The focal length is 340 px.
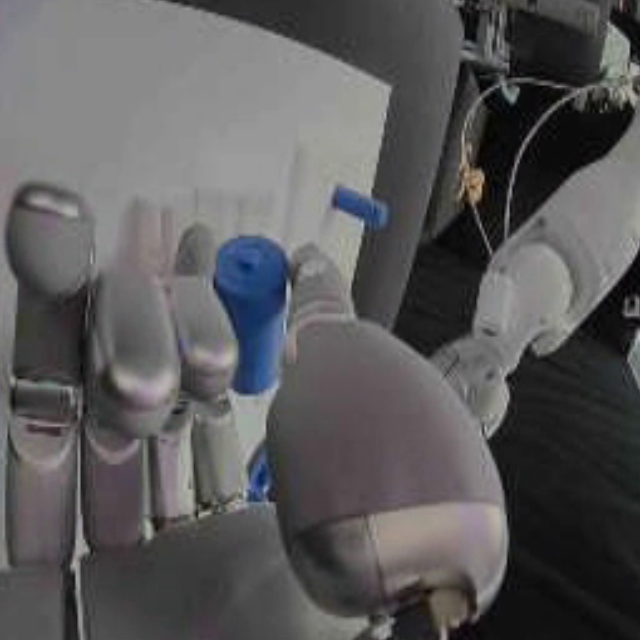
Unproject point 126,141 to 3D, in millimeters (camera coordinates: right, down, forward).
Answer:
(-72, -56, 108)

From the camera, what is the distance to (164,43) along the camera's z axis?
0.106m

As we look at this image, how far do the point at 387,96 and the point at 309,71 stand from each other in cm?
15.1

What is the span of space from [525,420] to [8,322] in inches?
73.30

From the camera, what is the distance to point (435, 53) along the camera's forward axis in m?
0.411

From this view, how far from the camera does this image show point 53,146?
0.084 m

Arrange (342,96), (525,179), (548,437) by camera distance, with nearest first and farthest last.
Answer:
(342,96) < (548,437) < (525,179)

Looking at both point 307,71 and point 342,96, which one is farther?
point 342,96

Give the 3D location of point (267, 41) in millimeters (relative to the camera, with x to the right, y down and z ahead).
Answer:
(-23, -116, 152)

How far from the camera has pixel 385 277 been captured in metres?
0.537

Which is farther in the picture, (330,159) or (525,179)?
(525,179)

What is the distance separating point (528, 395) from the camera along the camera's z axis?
166.6 cm

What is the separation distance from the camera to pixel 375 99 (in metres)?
0.288

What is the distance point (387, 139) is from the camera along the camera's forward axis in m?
0.347

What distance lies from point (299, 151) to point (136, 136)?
0.389 feet

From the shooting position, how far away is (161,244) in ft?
0.461

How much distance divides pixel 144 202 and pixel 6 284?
0.062 m
